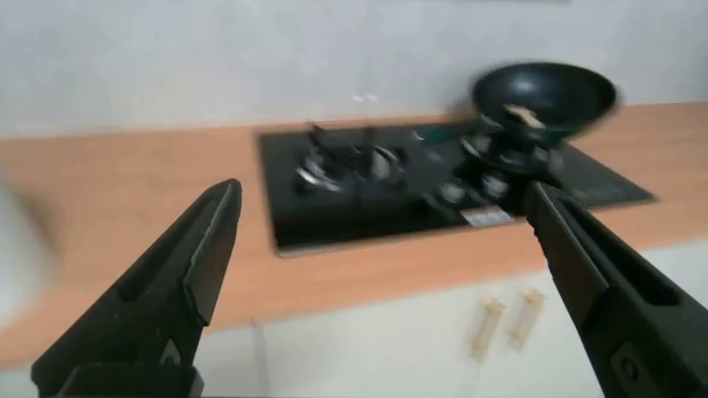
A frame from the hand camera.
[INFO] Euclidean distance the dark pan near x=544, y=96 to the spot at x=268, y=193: 66.4 cm
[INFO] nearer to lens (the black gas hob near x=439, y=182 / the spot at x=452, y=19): the black gas hob near x=439, y=182
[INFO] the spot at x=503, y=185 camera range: 68.8 cm
